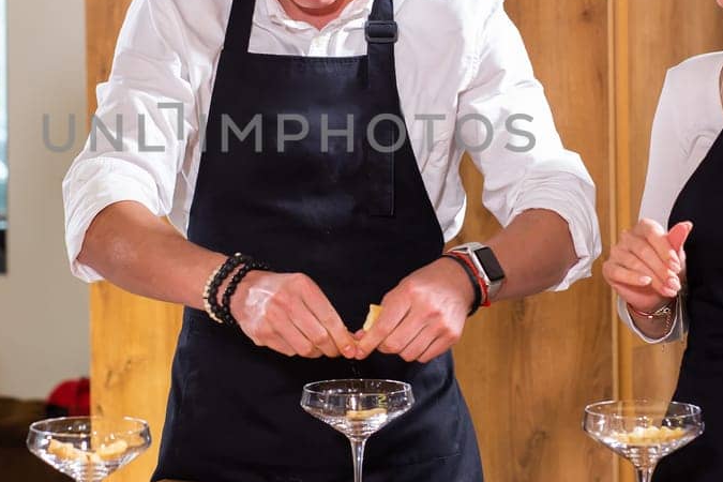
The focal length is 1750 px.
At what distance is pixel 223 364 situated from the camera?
257 cm

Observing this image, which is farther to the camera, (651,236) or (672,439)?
(651,236)

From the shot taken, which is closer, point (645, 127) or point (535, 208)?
point (535, 208)

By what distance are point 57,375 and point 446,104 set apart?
2792 mm

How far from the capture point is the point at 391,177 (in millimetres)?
2623

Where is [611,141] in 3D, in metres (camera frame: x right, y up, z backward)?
(0.45, 0.18, -3.19)

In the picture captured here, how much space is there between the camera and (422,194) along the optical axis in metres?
2.65

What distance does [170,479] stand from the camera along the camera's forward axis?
8.40 ft

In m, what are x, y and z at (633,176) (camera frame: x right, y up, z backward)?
(0.51, 0.12, -3.28)

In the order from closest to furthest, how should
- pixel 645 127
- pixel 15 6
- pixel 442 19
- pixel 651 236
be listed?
pixel 651 236
pixel 442 19
pixel 645 127
pixel 15 6

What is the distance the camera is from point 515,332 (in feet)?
10.9

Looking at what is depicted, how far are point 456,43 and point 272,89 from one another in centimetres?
29

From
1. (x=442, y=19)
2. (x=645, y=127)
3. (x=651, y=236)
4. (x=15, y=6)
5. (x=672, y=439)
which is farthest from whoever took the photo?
(x=15, y=6)

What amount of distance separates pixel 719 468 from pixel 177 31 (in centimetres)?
103

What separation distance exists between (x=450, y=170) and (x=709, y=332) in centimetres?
51

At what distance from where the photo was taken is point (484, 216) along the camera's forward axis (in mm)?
3344

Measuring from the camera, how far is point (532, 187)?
2580 mm

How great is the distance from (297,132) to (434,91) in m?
0.23

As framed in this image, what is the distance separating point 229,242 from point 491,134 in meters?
0.43

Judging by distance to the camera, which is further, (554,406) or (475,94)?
(554,406)

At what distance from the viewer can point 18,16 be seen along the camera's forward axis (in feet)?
16.8

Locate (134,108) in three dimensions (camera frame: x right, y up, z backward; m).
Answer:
(-0.34, 0.20, -2.60)

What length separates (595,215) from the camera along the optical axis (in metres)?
2.62
